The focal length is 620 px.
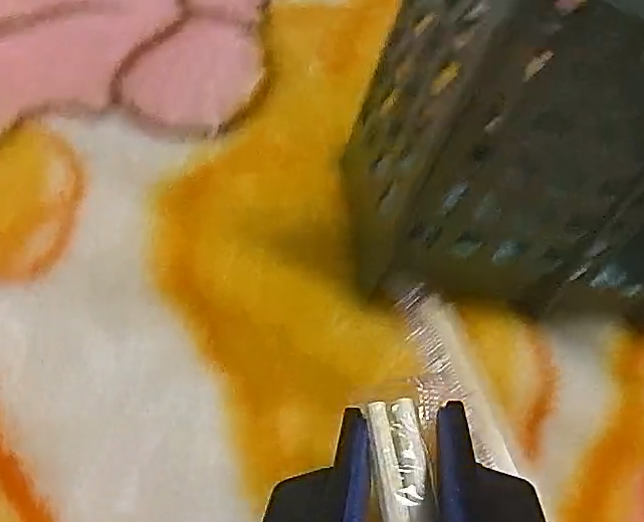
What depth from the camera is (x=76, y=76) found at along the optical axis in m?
0.201

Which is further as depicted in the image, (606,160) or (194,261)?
(194,261)

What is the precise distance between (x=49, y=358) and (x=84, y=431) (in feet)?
0.067

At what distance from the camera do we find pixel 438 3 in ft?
0.486

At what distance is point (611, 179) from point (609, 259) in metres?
0.040

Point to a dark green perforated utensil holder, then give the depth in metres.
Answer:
(596, 128), 0.135 metres

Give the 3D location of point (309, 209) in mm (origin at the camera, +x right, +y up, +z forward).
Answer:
(-4, 16, 192)

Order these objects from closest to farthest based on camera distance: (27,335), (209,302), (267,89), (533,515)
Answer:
(533,515), (27,335), (209,302), (267,89)

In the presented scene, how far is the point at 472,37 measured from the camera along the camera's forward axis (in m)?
0.125

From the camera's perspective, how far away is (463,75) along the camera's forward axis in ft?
0.419

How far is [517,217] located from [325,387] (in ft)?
0.221

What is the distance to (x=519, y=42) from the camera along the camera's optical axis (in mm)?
115

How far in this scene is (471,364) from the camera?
0.543 feet

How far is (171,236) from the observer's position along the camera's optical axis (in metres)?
0.170

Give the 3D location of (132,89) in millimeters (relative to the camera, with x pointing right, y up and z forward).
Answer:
(-67, 60, 204)

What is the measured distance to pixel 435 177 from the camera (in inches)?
5.69

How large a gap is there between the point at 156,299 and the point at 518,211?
97 mm

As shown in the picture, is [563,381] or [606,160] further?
[563,381]
